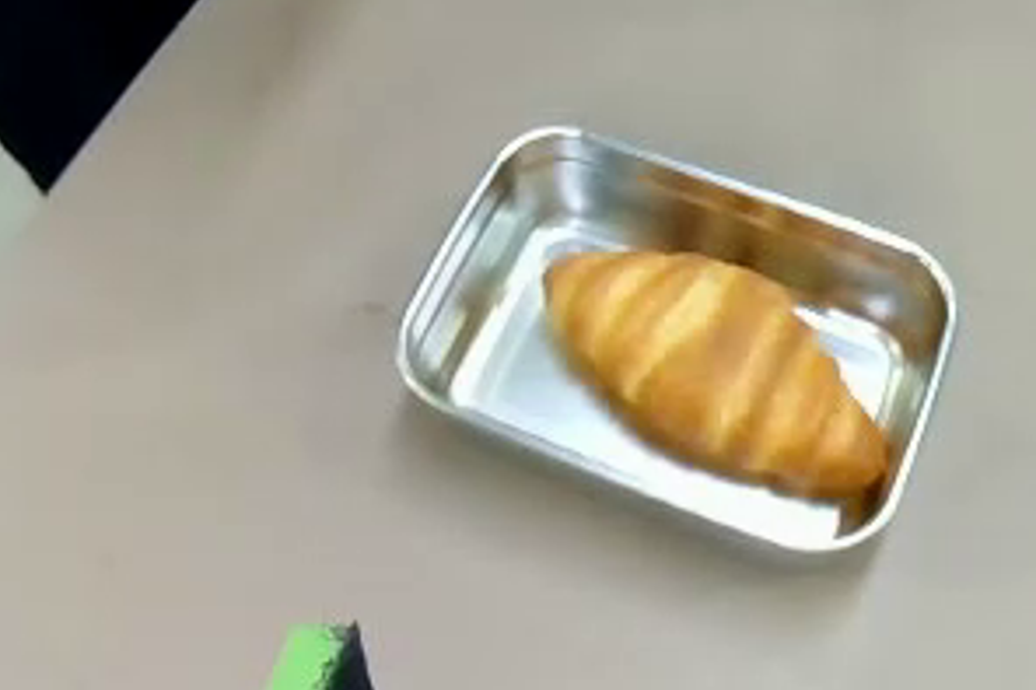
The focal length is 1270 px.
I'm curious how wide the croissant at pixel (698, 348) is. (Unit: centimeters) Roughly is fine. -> Maybe 7 cm.
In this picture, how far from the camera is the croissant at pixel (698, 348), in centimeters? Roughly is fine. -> 46 cm or so.
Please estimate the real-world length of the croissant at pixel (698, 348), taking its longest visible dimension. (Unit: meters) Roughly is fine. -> It's about 0.12 m long.
